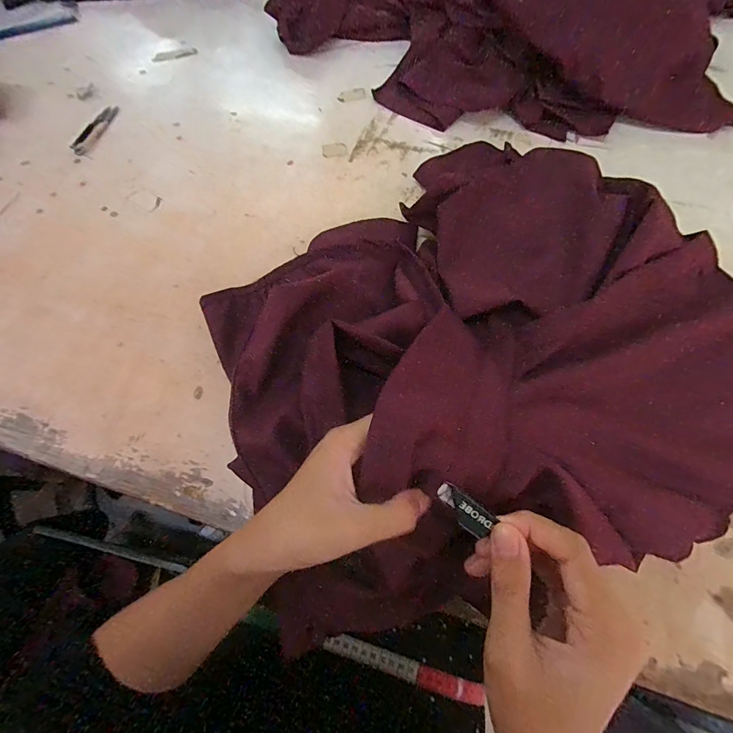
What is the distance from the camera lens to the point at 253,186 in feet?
1.514

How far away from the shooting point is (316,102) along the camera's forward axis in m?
0.527

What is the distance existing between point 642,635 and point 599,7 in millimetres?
648

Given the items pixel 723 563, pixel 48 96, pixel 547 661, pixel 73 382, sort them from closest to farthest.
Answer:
pixel 547 661 < pixel 723 563 < pixel 73 382 < pixel 48 96

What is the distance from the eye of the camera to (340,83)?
0.542 metres

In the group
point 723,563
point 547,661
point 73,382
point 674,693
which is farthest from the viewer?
point 73,382

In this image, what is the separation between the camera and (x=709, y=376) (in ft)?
0.921

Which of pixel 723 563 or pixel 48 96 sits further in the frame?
pixel 48 96

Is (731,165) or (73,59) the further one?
(73,59)

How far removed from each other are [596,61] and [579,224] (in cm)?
28.8

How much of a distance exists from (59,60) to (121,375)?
582mm

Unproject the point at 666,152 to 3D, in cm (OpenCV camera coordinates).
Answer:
(37.4, -26.7, 46.2)

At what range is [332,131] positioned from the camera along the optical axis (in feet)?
1.631

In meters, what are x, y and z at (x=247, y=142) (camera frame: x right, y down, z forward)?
(-0.160, -0.302, 0.500)

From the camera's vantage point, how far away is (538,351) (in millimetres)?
296

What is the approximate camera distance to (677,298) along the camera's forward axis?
30.3 centimetres

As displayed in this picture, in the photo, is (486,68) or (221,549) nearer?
(221,549)

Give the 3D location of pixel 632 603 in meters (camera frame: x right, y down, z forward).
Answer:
(0.189, 0.168, 0.263)

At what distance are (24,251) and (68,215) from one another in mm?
64

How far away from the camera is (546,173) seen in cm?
37.6

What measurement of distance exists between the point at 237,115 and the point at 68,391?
431 mm

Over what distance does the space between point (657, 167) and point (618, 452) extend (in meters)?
0.412

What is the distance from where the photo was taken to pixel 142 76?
1.867 feet
